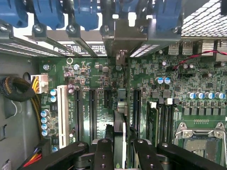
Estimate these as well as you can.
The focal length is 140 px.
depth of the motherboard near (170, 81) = 195 mm
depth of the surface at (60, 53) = 159 mm
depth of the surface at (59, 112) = 186 mm
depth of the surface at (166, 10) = 68 mm
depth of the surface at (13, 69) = 151 mm
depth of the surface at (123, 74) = 194 mm
